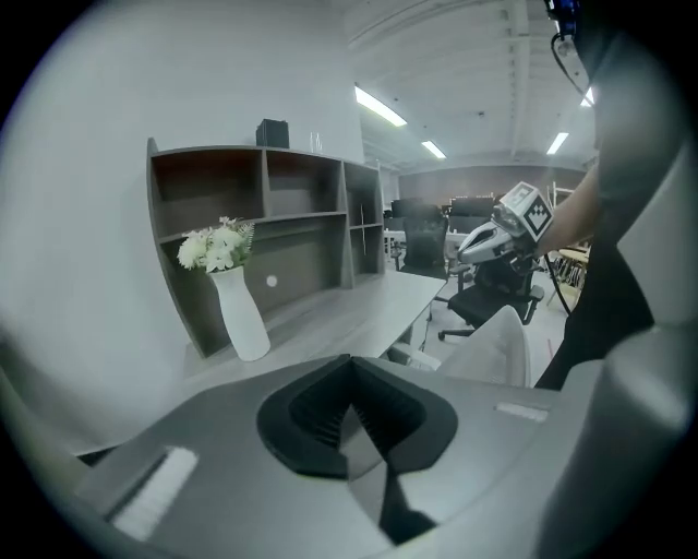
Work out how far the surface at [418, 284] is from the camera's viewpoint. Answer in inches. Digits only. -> 30.0
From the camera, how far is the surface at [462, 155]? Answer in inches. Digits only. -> 142.6
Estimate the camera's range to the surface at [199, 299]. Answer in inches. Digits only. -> 16.9
